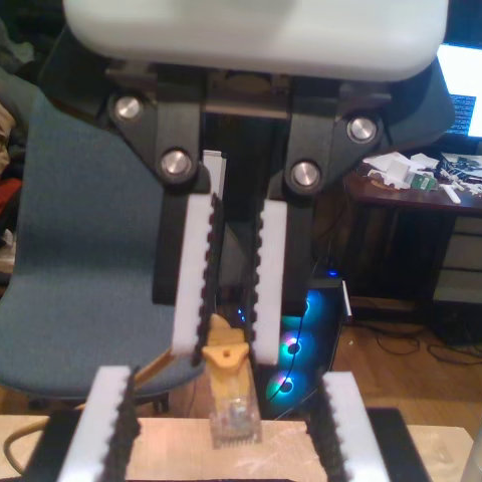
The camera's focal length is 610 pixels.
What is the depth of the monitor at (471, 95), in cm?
199.3
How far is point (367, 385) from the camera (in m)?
2.048
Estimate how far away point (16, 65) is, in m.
2.398
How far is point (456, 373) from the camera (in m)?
2.186
